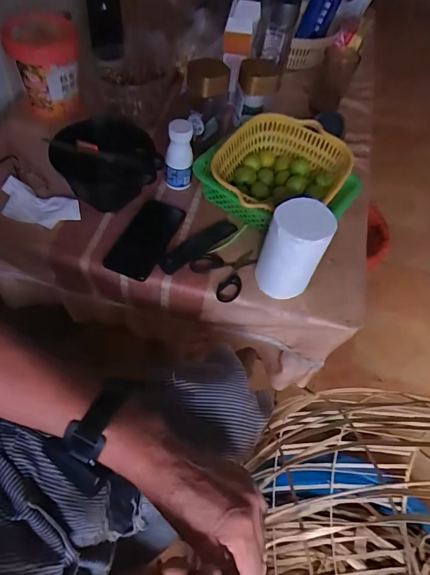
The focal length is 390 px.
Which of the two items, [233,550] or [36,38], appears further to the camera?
[36,38]

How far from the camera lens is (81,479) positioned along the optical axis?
1.136 feet

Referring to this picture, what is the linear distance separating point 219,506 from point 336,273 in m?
0.43

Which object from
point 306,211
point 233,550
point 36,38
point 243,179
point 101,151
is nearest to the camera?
point 233,550

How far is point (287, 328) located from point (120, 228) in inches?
12.57

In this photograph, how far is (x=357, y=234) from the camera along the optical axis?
685 mm

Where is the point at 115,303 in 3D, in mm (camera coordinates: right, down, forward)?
(-178, 30, 679)

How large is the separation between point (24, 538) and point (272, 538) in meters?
0.55

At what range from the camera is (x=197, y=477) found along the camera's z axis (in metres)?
0.32

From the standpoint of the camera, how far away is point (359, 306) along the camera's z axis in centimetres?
59.4

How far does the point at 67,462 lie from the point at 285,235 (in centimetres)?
36.5

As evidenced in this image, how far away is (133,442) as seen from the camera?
329 millimetres

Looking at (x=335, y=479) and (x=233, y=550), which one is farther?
(x=335, y=479)

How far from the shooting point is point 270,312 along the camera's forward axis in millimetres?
593

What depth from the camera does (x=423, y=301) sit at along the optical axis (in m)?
1.18

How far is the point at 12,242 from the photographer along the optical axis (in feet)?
2.03

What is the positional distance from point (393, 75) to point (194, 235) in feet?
3.58

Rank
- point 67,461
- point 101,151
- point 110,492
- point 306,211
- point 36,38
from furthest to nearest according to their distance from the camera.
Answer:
1. point 36,38
2. point 101,151
3. point 306,211
4. point 110,492
5. point 67,461

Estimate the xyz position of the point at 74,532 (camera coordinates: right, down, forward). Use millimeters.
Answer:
(-157, 273, 397)

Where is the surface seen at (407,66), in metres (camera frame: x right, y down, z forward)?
(0.609, -0.697, 1.367)

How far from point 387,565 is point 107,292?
2.396ft

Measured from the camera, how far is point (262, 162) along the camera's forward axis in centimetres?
72.2

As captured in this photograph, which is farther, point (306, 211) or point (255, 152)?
point (255, 152)
